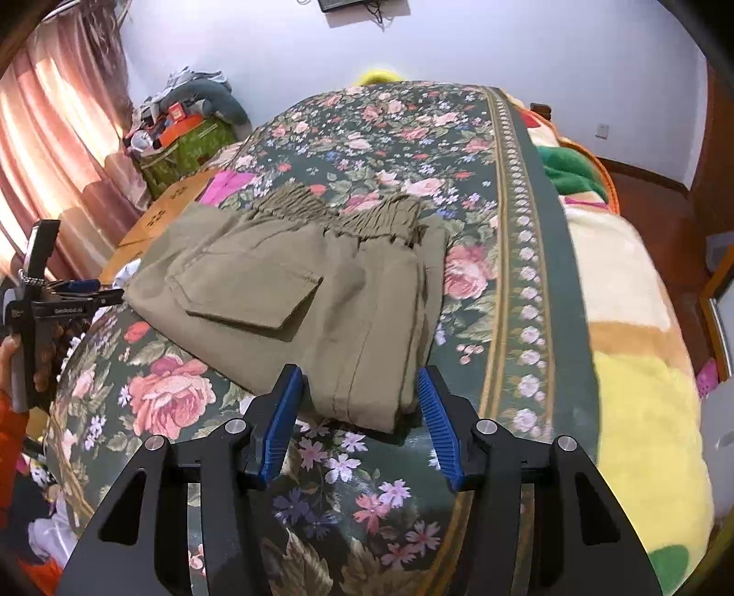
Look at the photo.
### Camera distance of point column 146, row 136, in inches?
Estimated at 49.8 in.

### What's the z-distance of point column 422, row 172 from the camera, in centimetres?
Somewhere near 35.7 cm.

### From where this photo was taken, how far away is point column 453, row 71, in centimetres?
Somewhere near 101.1 cm.

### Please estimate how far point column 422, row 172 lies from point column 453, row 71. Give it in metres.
Approximately 1.245 m.

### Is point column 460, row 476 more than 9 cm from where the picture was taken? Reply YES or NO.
NO

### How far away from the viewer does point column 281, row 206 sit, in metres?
I'd say 0.249 m.

